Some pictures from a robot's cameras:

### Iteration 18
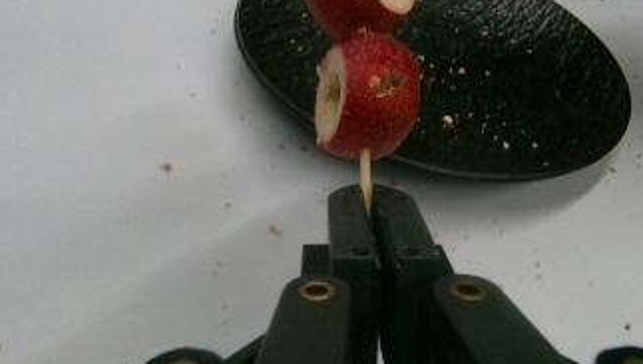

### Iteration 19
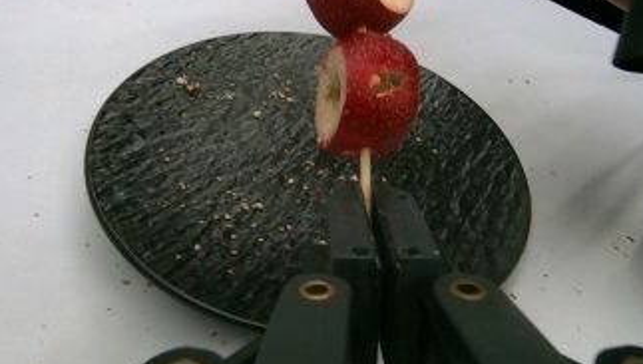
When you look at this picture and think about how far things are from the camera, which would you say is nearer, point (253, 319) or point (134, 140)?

point (253, 319)

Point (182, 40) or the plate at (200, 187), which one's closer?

the plate at (200, 187)

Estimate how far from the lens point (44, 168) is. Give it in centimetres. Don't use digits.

twenty centimetres

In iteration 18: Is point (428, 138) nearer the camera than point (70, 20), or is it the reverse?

point (428, 138)

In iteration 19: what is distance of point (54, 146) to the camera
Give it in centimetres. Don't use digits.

twenty-one centimetres

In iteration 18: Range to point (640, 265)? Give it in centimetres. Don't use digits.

eighteen centimetres

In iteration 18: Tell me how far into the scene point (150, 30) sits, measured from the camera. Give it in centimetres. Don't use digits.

twenty-four centimetres

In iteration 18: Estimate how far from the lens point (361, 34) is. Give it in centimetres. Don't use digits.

nine centimetres

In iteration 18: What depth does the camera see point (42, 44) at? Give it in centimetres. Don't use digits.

twenty-two centimetres

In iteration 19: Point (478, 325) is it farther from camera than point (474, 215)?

no

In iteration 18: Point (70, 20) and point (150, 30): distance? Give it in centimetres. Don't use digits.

four centimetres

